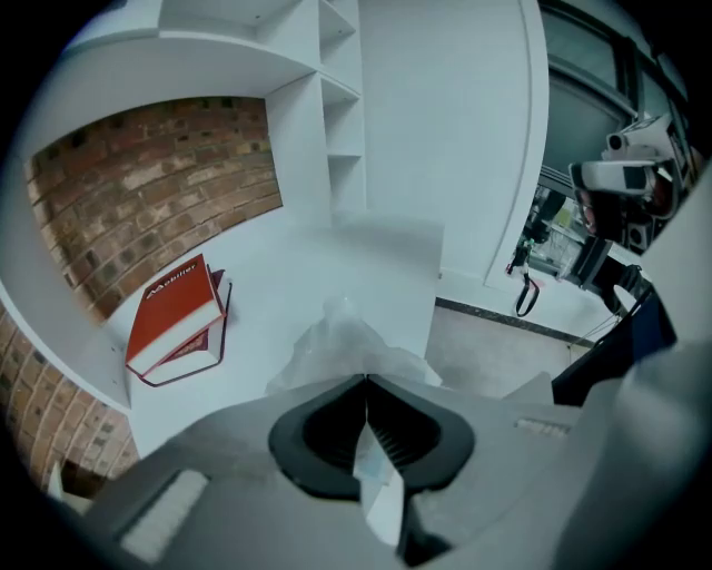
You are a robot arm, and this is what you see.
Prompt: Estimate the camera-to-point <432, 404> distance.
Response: 0.065 metres

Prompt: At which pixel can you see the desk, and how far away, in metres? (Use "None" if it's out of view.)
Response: <278, 290>, 0.312 metres

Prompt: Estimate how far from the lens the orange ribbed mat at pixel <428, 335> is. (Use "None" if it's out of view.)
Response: None

